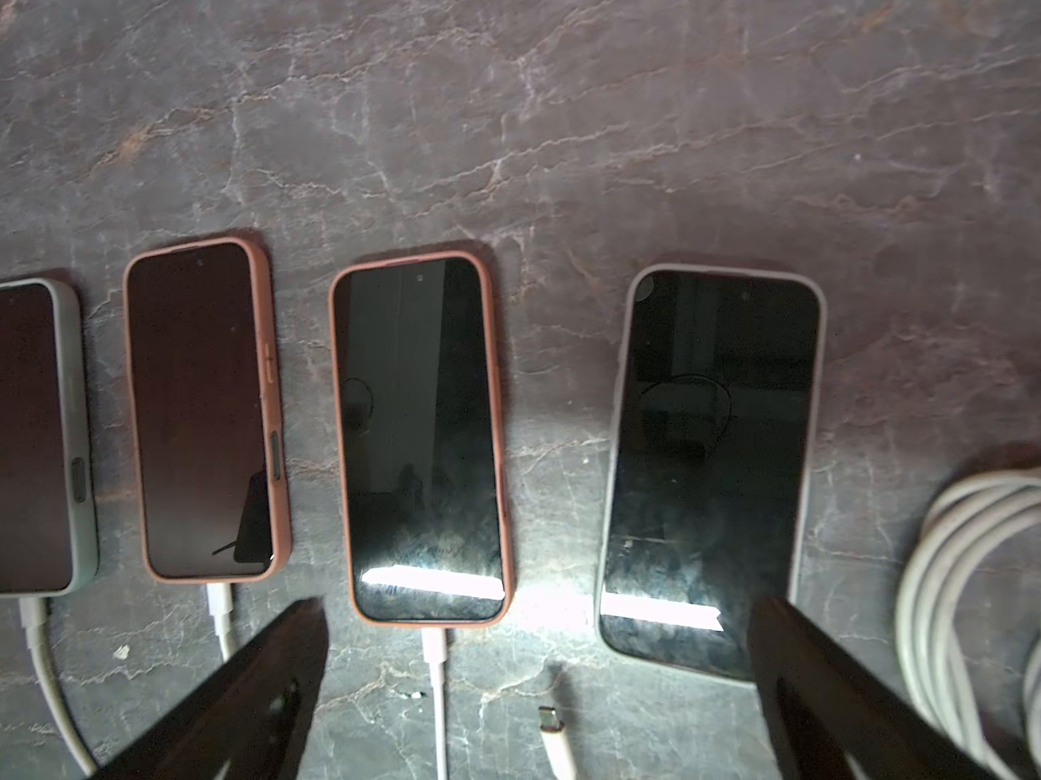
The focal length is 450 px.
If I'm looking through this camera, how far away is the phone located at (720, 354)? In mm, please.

Roughly 182 mm.

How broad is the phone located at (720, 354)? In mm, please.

Looks like 74 mm.

